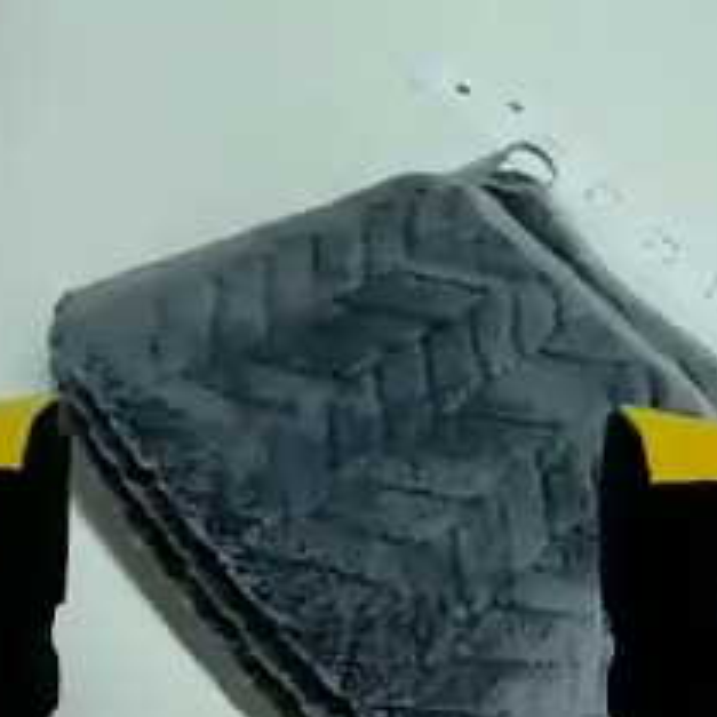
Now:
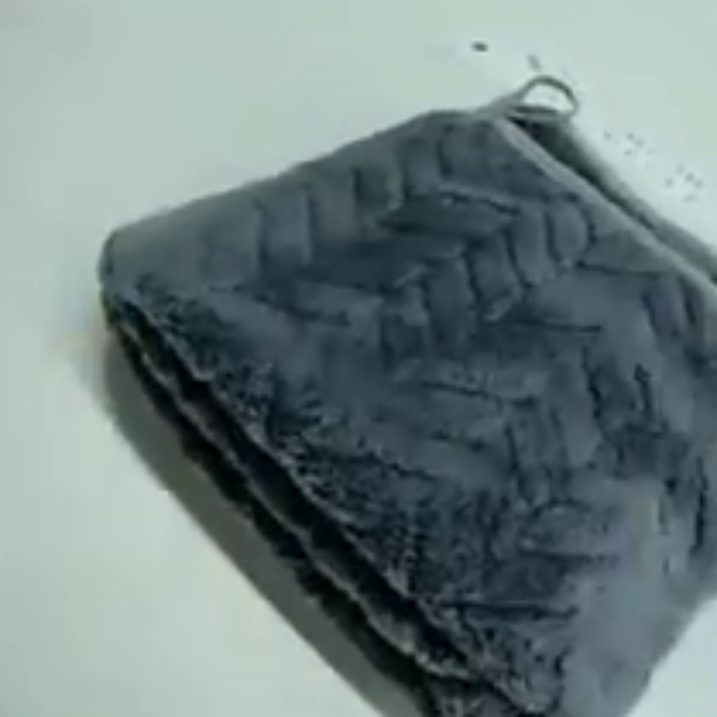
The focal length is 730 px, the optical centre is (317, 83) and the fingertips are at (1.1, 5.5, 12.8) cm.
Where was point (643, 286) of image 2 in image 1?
[608, 375]
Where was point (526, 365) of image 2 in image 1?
[477, 463]
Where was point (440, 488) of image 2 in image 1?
[378, 593]
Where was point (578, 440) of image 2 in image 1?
[523, 542]
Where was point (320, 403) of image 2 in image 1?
[261, 503]
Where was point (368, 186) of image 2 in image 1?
[328, 259]
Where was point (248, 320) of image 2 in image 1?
[195, 407]
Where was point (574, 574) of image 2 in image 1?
[507, 679]
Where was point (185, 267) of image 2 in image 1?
[135, 344]
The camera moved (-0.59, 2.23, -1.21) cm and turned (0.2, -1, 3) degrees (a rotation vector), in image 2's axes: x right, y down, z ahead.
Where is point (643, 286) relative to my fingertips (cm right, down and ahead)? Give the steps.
Match in image 1: (608, 375)
Lens distortion: too large to triangulate
Depth by eye ~ 21.2 cm
Right of the camera ~ 10.5 cm
Down from the camera ~ 6.5 cm
Offset = (right, down, depth) - fingertips = (10.5, 6.5, 21.2) - (1.1, 5.5, 12.8) = (9.4, 1.0, 8.4) cm
If I closed now, would that point be between the fingertips? no
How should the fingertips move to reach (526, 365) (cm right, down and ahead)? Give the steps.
Match in image 1: (477, 463)
Lens distortion: too large to triangulate
Depth by eye ~ 18.3 cm
Right of the camera ~ 5.7 cm
Down from the camera ~ 7.7 cm
Offset = (right, down, depth) - fingertips = (5.7, 7.7, 18.3) - (1.1, 5.5, 12.8) = (4.6, 2.2, 5.5) cm
If I closed now, would that point be between the fingertips? no
